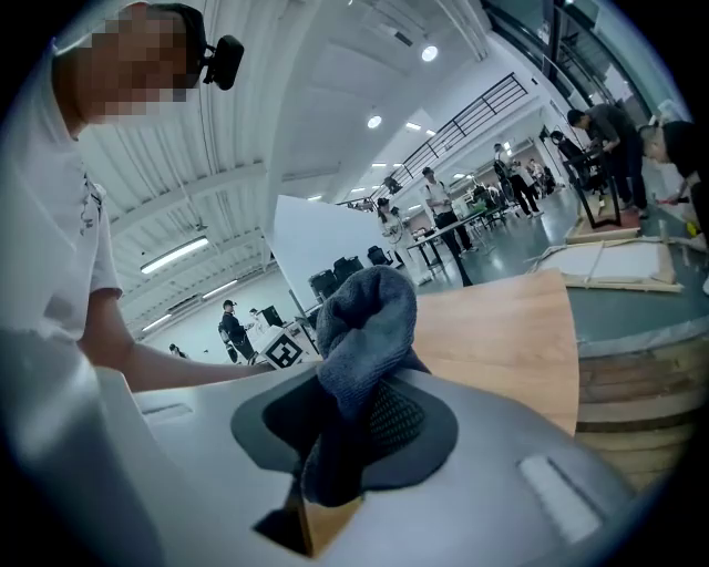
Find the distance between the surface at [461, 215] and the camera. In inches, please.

I'd estimate 54.2 in.

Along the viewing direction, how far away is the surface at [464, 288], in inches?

Roughly 29.2 in.

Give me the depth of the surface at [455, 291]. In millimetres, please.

768 mm or so.

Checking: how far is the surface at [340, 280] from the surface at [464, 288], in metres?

Just about 3.043 m.

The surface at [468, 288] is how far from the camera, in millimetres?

I'd say 723 mm.

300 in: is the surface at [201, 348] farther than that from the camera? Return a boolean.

false

